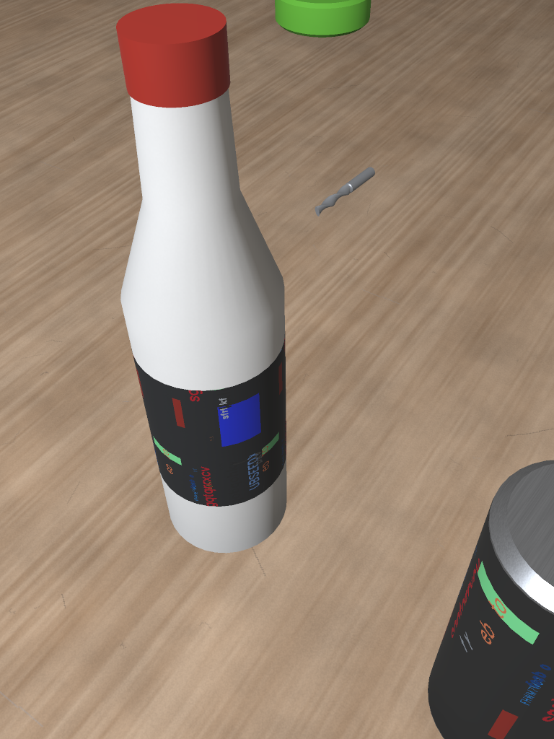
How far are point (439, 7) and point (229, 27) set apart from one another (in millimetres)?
251

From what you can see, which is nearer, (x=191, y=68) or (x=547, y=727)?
(x=191, y=68)

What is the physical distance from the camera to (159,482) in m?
0.366

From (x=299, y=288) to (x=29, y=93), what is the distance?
1.307ft

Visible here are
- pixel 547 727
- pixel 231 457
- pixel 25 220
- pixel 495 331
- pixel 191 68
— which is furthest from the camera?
pixel 25 220

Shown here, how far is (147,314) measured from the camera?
0.239 metres

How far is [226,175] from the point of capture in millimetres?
216

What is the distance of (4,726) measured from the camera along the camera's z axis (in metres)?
0.284

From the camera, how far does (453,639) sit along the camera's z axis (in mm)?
240

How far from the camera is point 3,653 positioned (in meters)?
0.305

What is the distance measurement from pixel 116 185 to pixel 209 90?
15.63 inches

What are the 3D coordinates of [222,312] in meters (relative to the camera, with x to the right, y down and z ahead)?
(-0.018, -0.019, 0.235)

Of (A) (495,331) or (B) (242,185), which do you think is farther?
(B) (242,185)

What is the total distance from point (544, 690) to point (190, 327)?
155mm

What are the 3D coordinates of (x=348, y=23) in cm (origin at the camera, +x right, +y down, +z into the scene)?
(7.7, -37.7, 76.8)

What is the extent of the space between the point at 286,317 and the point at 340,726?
0.812ft

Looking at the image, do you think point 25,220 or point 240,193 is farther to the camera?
point 25,220

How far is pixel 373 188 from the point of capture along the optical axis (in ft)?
1.835

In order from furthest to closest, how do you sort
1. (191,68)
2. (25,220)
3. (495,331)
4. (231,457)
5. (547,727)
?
(25,220) → (495,331) → (231,457) → (547,727) → (191,68)

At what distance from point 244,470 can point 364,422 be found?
11.7cm

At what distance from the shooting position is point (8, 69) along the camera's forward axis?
73.0cm

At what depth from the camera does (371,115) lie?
64.6 cm

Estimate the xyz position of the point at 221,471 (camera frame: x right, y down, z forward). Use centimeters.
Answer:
(-2.3, 4.2, 29.0)
